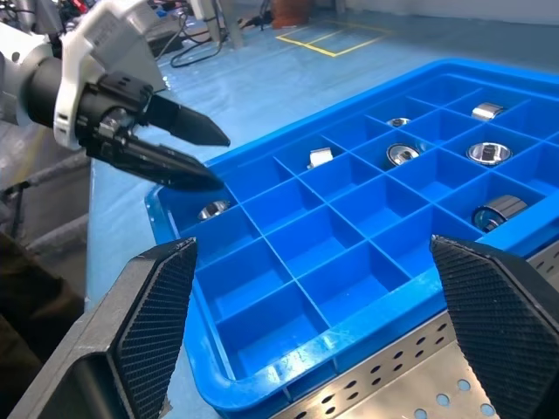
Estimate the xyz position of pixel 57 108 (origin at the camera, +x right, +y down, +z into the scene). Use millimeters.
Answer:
(-143, -66, 224)

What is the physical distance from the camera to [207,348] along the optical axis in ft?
0.575

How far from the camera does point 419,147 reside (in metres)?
0.313

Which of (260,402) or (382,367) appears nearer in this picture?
(260,402)

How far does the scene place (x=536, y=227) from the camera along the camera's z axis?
18.9 cm

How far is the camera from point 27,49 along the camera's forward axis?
23.3cm

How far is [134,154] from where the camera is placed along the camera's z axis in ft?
0.796

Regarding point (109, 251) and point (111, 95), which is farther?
point (109, 251)

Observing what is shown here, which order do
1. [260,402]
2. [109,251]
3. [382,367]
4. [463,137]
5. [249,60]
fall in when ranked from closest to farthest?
[260,402] → [382,367] → [463,137] → [109,251] → [249,60]

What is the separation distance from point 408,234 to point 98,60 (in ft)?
0.800

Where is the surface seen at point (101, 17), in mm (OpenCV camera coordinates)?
(-105, -116, 207)

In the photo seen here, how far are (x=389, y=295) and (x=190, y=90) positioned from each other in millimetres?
736

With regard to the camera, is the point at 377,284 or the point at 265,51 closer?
the point at 377,284

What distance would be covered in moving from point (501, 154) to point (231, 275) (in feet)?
0.792

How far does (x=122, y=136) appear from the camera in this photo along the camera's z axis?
0.237 metres

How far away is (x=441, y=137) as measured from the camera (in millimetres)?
347

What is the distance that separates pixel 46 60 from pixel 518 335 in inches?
11.90

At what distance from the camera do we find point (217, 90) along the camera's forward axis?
29.26 inches

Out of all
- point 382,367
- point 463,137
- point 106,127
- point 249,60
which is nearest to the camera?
point 382,367

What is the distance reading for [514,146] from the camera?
11.30 inches

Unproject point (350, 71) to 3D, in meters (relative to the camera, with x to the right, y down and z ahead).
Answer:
(0.142, -0.260, 0.646)

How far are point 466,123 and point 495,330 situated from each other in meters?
0.298
